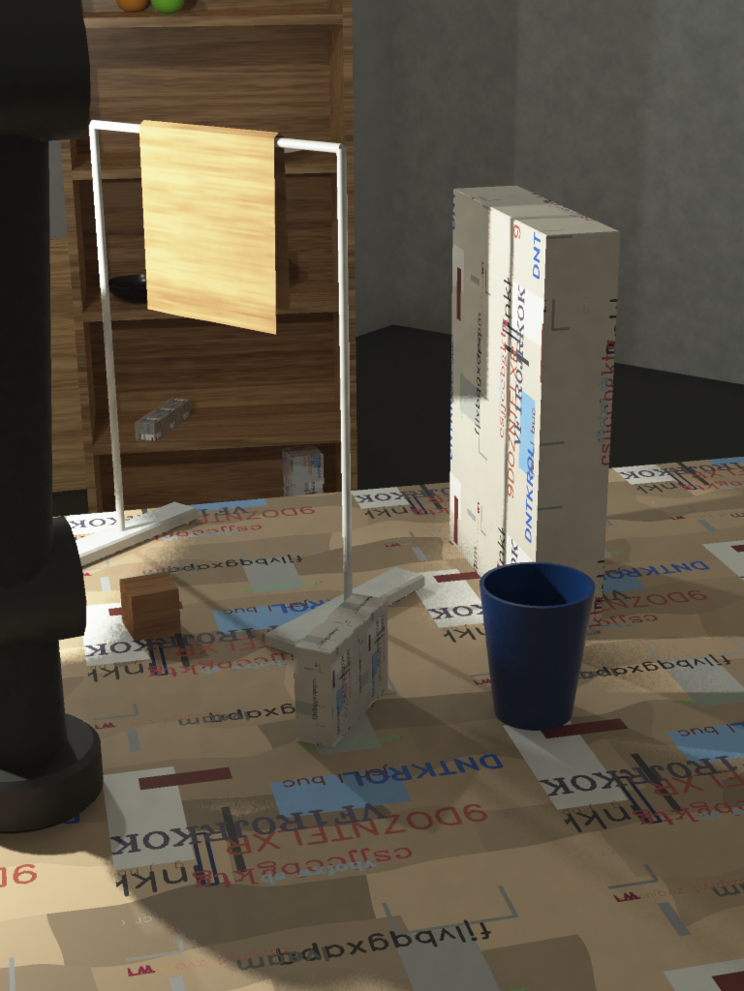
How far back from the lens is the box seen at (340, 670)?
988 millimeters
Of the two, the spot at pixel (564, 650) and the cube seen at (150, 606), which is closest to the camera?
The spot at pixel (564, 650)
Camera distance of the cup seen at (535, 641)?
983 millimeters
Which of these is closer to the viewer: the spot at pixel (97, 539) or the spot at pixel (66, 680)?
The spot at pixel (66, 680)
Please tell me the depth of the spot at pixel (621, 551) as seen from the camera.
1307 millimeters
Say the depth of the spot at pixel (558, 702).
1008 millimeters
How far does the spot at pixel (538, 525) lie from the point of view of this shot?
1109 millimeters
